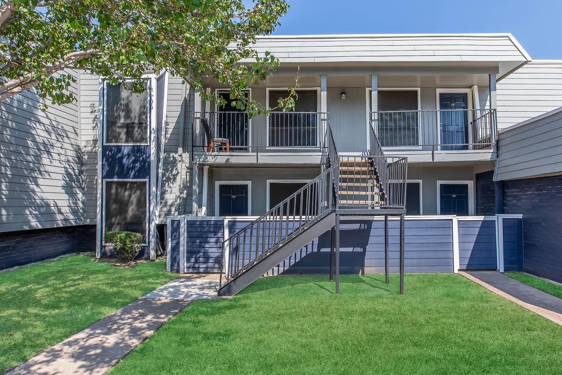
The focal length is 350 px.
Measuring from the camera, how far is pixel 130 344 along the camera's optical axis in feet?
14.3

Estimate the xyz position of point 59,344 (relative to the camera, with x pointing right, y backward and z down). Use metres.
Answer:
(-2.69, -4.50, 1.90)

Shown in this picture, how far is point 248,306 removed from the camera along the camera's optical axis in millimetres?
5717

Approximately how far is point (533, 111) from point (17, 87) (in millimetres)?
13203

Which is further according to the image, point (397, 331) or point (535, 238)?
point (535, 238)

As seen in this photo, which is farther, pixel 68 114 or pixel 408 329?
pixel 68 114

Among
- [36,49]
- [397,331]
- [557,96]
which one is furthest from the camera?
[557,96]

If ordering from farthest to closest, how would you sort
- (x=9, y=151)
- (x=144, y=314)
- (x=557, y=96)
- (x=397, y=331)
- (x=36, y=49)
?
(x=557, y=96), (x=9, y=151), (x=36, y=49), (x=144, y=314), (x=397, y=331)

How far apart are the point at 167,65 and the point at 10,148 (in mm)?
5475

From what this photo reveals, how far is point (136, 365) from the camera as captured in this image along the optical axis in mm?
3779

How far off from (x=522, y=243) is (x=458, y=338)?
16.3 ft

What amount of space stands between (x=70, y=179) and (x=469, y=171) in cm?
1206

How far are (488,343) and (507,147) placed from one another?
5.92 metres

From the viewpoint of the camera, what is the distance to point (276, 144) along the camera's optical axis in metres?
10.5

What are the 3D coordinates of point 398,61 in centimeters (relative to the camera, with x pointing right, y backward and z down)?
(308, -888, -328)

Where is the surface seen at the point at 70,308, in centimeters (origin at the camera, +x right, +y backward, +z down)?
(-337, -591, 194)

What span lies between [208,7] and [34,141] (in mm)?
7514

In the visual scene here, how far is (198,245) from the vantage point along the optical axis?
8.37 meters

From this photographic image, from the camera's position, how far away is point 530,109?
35.0 ft

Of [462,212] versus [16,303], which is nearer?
[16,303]

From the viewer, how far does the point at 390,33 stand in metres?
9.22

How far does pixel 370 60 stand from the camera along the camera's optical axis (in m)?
8.88

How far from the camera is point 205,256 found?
8.34 m
